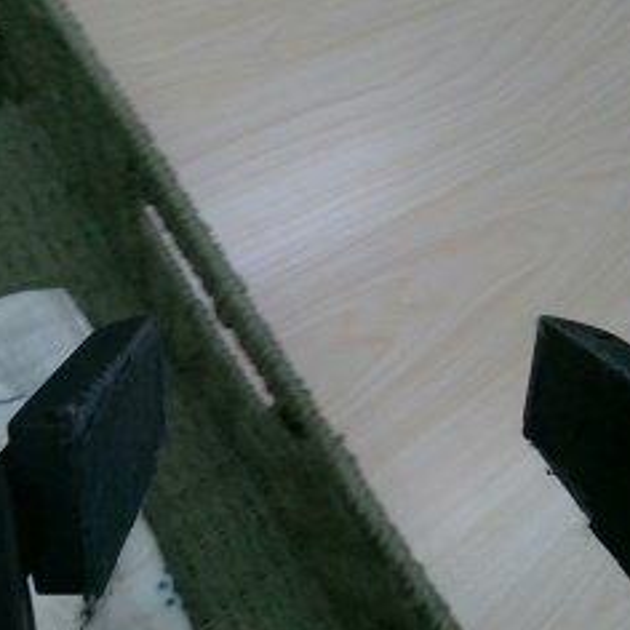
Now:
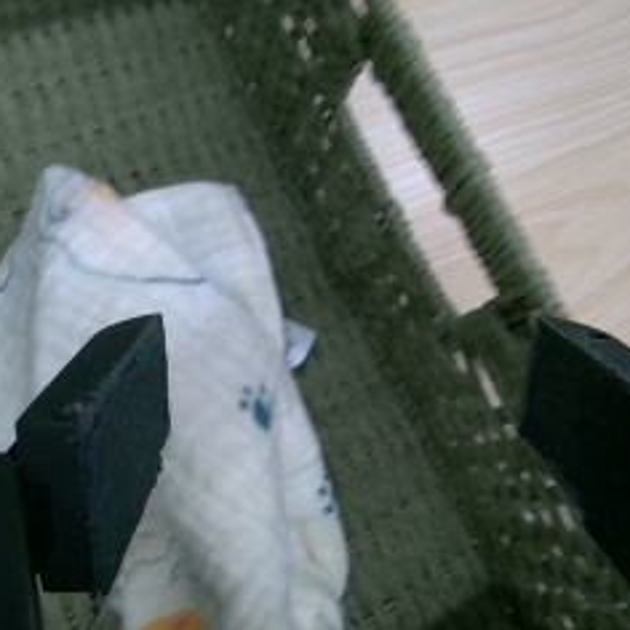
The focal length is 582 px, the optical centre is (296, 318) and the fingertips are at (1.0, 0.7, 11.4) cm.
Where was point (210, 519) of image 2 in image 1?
out of view
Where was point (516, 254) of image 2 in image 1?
[276, 364]
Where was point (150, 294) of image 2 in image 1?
out of view
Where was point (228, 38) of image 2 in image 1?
[60, 137]
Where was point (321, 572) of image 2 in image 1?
out of view
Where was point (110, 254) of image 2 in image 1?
out of view
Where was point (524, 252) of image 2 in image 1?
[282, 365]
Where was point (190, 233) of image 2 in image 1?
[16, 344]
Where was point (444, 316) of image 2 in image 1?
[251, 410]
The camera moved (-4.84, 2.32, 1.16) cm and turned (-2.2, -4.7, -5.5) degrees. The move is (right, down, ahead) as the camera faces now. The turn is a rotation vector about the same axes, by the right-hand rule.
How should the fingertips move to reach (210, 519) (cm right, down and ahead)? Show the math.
Same point in image 1: out of view, so can't triangulate
Depth by eye ≈ 15.1 cm
Right of the camera = (x - centre x) × depth / focal length = (210 - 296) × 15.1 / 582 = -2.2 cm
Down from the camera = (y - centre y) × depth / focal length = (519 - 318) × 15.1 / 582 = 5.2 cm
Offset = (right, down, depth) - fingertips = (-2.2, 5.2, 15.1) - (1.0, 0.7, 11.4) = (-3.2, 4.5, 3.7) cm
Would closing now pinch that exact spot? no
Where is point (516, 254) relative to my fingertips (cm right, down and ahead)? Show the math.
Same point in image 1: (276, 364)
Lens distortion: small
Without the rotation = (276, 364) rotated by (2.2, 4.7, 5.5) degrees = (320, 342)
Shift in x = 320 - 516 = -196 px
Pixels from centre = 320 - 296 = 24 px
Depth = (focal length × move right - pixels from centre × move ahead) / shift = (582 × (-4.84) - 24 × 1.16) / (-196) = (-2816.88 - 27.84) / (-196) = -2844.72 / (-196) = 14.5 cm
Right of the camera = (x - centre x) × depth / focal length = (516 - 296) × 14.5 / 582 = 5.5 cm
Down from the camera = (y - centre y) × depth / focal length = (254 - 318) × 14.5 / 582 = -1.6 cm
Offset = (right, down, depth) - fingertips = (5.5, -1.6, 14.5) - (1.0, 0.7, 11.4) = (4.5, -2.3, 3.1) cm
Would closing now pinch that exact spot? no
